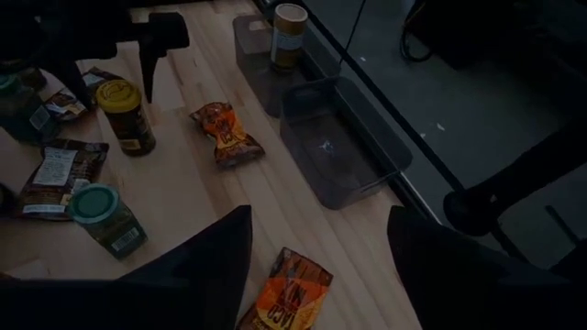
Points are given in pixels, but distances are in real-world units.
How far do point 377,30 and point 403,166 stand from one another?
2292 millimetres

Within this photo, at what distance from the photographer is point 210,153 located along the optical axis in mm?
470

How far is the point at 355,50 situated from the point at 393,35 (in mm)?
454

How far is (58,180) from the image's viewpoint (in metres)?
0.388

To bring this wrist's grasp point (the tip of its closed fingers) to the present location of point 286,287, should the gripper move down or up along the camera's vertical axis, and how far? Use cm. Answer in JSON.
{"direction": "down", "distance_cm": 13.0}

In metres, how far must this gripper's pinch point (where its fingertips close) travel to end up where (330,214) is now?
0.350

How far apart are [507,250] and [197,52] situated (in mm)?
1629

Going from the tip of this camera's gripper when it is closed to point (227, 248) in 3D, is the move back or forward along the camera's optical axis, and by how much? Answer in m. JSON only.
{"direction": "back", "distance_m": 0.031}

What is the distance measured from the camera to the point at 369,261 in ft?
1.384

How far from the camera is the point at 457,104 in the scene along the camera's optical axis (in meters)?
2.039

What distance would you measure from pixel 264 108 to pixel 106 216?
324 millimetres

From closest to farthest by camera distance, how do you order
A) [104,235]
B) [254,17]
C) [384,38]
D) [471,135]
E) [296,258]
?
[104,235] < [296,258] < [254,17] < [471,135] < [384,38]

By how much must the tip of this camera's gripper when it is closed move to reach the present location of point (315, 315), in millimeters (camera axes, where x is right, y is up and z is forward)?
(13, -164, 256)

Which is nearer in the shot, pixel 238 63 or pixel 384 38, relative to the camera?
pixel 238 63

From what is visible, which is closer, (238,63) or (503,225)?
(238,63)

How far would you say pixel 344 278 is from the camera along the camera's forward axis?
40.2cm

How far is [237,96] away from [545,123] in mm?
2446

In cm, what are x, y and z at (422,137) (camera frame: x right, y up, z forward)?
(76.3, 17.7, 179.7)

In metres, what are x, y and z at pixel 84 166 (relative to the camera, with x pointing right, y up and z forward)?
(-0.291, 0.001, 0.409)

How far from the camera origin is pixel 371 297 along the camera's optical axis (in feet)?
1.295

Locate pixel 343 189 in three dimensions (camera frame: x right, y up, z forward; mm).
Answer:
(64, -29, 402)

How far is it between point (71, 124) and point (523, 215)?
6.534 ft

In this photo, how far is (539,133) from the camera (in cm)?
203.0

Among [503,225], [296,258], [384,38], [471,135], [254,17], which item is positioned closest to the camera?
[296,258]

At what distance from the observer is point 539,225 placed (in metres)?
1.601

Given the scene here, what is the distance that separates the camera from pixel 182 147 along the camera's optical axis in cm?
46.8

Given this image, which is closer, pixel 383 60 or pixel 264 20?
pixel 264 20
